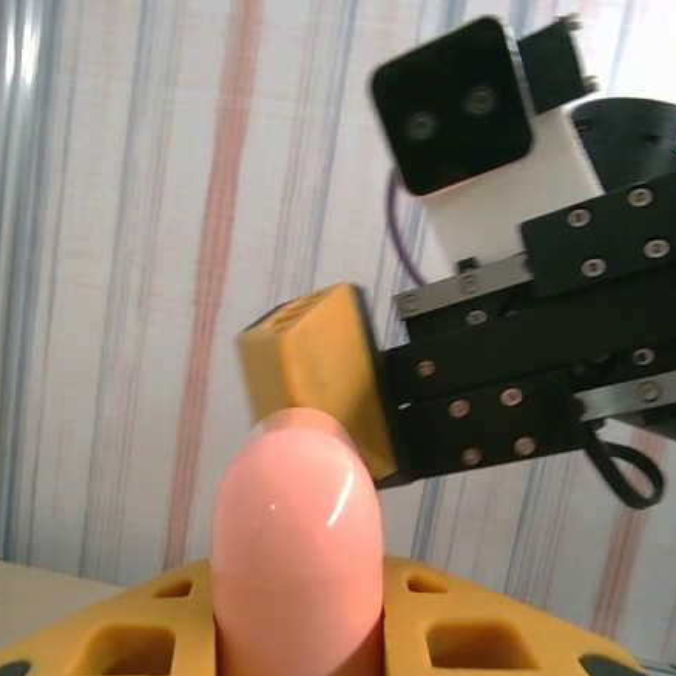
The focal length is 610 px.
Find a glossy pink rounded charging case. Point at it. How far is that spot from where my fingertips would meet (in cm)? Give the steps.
Where the fingertips would meet: at (306, 594), depth ≈ 9.3 cm
Glossy pink rounded charging case: at (297, 517), depth ≈ 6.9 cm
Ahead = object depth − fingertip depth = 6.9 − 9.3 = -2.4 cm
Right of the fingertips ≈ -0.2 cm
Down from the fingertips ≈ -1.8 cm
Straight-line distance = √(ahead² + right² + down²) = √((-2.4)² + (-0.2)² + (-1.8)²) = 3.0 cm
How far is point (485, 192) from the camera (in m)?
0.18
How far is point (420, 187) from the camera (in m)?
0.18
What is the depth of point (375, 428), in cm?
18.3
